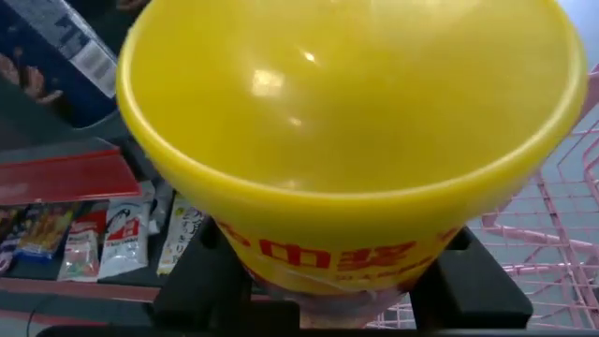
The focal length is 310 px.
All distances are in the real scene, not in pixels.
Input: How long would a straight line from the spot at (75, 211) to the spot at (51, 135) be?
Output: 72.9 cm
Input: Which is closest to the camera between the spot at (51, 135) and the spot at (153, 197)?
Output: the spot at (51, 135)
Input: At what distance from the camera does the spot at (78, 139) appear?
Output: 22.2 cm
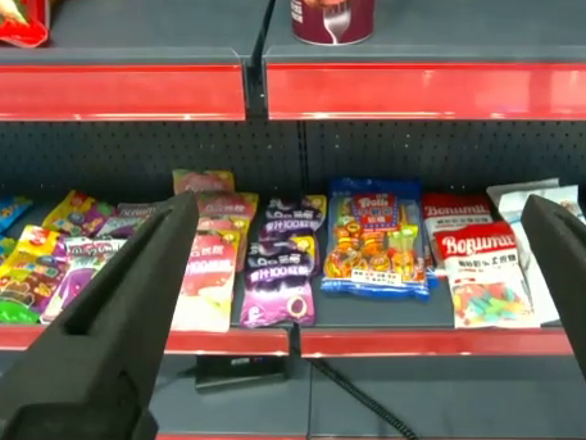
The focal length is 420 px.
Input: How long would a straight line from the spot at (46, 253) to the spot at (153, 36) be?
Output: 53.2 cm
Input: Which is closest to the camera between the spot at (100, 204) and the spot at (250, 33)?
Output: the spot at (250, 33)
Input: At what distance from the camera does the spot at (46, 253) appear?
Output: 73.7 cm
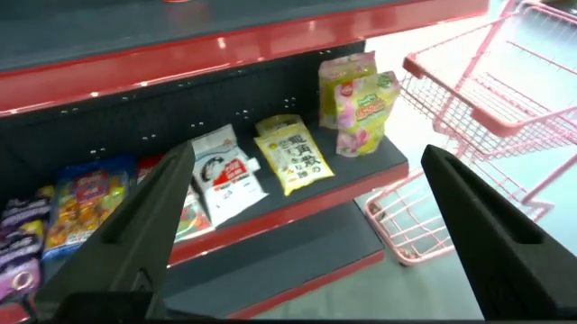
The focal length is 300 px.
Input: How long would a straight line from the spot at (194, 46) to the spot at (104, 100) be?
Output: 41.4 cm
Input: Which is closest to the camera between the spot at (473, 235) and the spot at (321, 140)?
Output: the spot at (473, 235)
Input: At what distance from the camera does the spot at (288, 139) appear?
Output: 77.2 cm
